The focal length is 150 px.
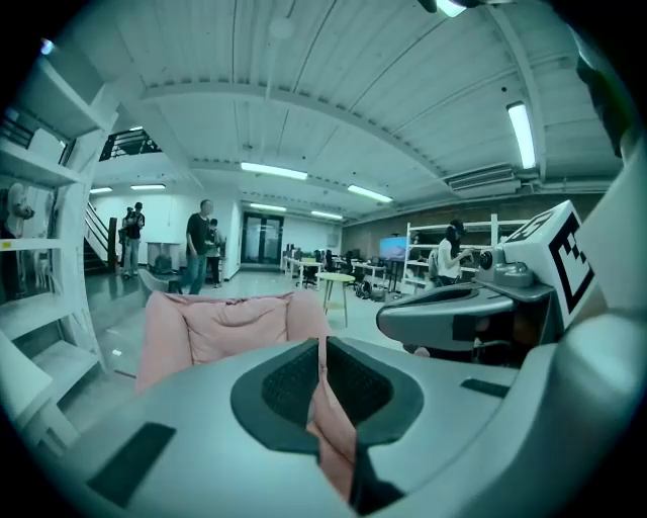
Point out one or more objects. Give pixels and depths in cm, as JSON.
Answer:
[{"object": "seat", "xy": [218, 329], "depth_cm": 42.7}]

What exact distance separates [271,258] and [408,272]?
429.5 centimetres

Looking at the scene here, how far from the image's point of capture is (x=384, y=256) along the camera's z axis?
4.528 m

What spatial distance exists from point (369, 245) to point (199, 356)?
5332 millimetres

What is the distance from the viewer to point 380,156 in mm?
2390

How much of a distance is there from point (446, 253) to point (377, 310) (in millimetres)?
1801

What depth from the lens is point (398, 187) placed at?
11.517ft

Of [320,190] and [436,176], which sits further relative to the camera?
[320,190]

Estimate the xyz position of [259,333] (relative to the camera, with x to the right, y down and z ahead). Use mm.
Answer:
(-227, 265, 500)

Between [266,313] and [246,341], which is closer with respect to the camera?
[246,341]

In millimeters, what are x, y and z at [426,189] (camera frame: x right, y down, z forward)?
(2592, -1761, 3198)

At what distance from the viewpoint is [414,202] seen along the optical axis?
3996mm

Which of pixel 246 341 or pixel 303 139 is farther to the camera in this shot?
pixel 303 139

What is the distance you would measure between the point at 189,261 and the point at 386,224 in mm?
5410

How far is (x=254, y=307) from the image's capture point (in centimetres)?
52.8

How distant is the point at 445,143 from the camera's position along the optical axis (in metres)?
1.637

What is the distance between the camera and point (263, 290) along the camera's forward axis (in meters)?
3.638

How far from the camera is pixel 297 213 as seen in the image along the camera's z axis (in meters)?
4.939
